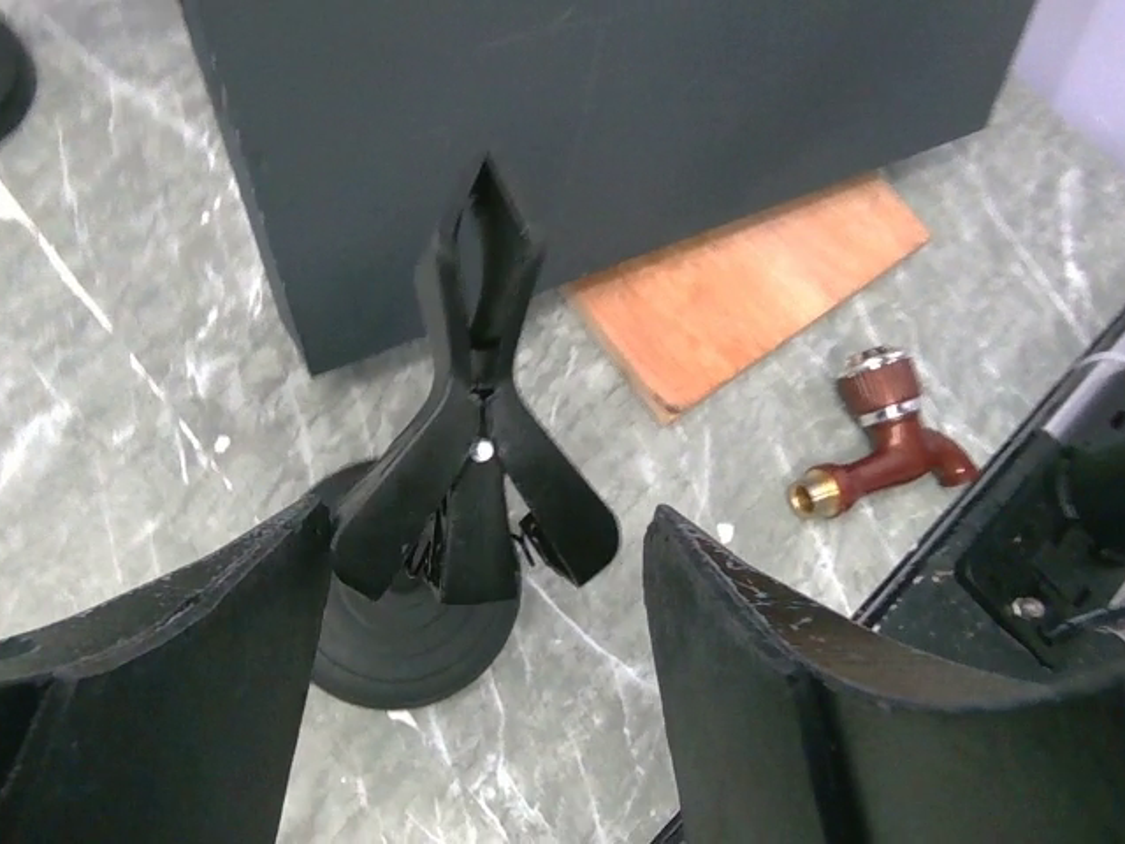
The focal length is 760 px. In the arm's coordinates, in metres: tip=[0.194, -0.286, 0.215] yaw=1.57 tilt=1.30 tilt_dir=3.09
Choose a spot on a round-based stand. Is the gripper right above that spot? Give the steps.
Round-based stand: pixel (405, 649)
Spot straight below the gripper: (409, 642)
Gap right in the image ~ -0.002 m
Gap up in the image ~ -0.003 m
Image right, in the arm's axes = (cos(yaw), sin(yaw)) = (cos(1.57), sin(1.57)) = (0.001, 1.000)
Image up, in the arm's axes = (-sin(yaw), cos(yaw)) = (-1.000, 0.001)
Move = gap right * image right + gap up * image up = -0.002 * (0.001, 1.000) + (-0.003) * (-1.000, 0.001) = (0.003, -0.002) m
Goal = tip + move = (0.194, -0.286) + (0.003, -0.002) = (0.197, -0.288) m
Distance to move = sqrt(0.003**2 + (-0.002)**2) = 0.004 m
Lined up (within 0.02 m)? 0.004 < 0.02, so yes
